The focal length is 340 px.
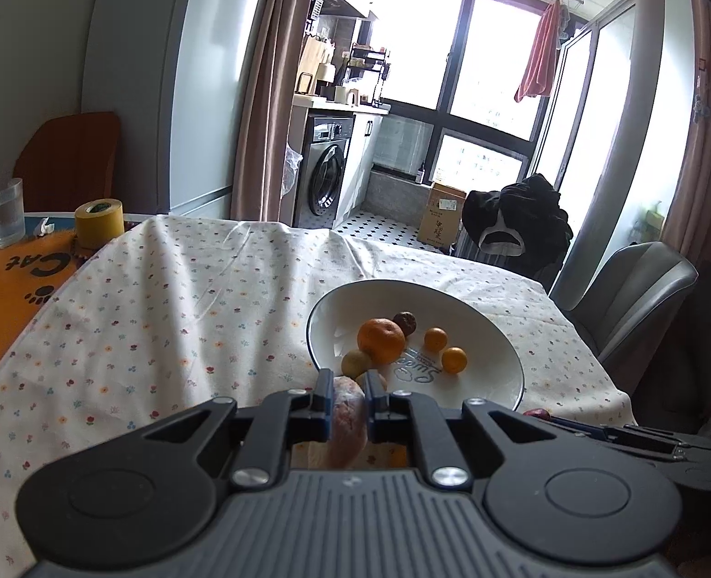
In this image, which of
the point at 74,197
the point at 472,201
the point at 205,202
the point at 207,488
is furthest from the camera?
the point at 472,201

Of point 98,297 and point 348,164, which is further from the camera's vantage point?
point 348,164

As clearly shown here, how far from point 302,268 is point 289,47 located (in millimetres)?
1071

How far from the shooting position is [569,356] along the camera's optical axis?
15.70 inches

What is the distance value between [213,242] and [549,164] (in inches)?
91.85

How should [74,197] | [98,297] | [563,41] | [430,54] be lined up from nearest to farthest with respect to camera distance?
[98,297] < [74,197] < [563,41] < [430,54]

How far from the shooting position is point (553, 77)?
4.854 ft

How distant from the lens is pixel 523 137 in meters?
2.347

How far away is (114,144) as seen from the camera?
754mm

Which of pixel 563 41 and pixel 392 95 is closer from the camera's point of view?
pixel 563 41

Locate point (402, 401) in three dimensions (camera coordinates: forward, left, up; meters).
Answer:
(0.100, -0.015, -0.035)

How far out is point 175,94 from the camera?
2.387 feet

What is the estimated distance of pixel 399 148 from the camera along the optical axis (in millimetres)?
2799

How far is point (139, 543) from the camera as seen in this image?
0.034 metres

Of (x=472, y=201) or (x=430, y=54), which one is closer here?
(x=472, y=201)

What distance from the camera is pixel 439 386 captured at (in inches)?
12.07

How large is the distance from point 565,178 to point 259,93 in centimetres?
168.3

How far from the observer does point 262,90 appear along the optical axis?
1030 millimetres

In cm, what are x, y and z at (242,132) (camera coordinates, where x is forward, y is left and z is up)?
(107.6, 40.0, 56.2)

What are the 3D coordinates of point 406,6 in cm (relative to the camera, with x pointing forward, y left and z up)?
(212.5, -44.3, 241.1)

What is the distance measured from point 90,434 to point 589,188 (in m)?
1.864

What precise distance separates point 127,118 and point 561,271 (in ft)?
5.599

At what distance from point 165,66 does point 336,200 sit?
1.590 meters
